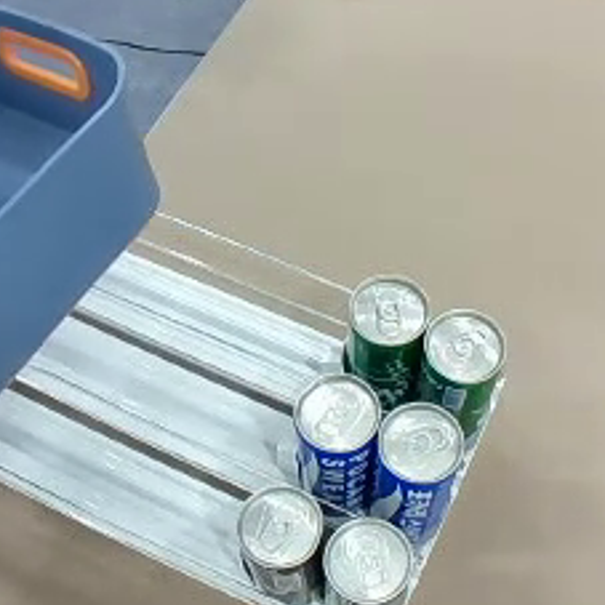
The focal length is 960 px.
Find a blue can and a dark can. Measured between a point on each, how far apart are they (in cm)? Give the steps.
Blue can: pixel (337, 414), depth ≈ 57.1 cm
Dark can: pixel (462, 345), depth ≈ 58.8 cm
Difference across the image ≈ 8.9 cm
Depth difference = 58.8 - 57.1 = 1.7 cm
Straight-line distance = sqrt(difference across the image^2 + depth difference^2) = sqrt(8.9^2 + 1.7^2) = 9.1 cm
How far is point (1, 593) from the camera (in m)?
0.666
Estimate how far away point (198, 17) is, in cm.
217.0
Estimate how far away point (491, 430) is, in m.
0.716
